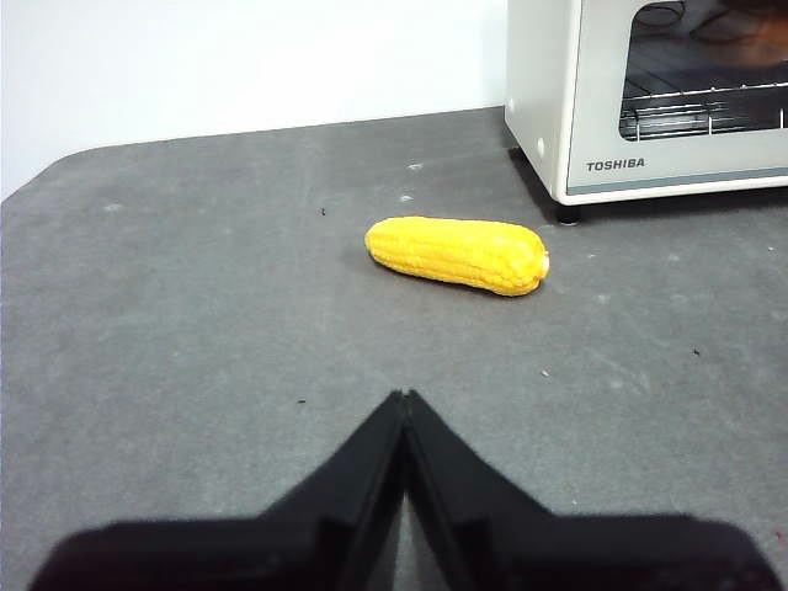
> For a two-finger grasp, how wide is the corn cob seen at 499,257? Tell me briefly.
roughly 4.1 cm
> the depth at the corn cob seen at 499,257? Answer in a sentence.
It's roughly 34.4 cm from the lens.
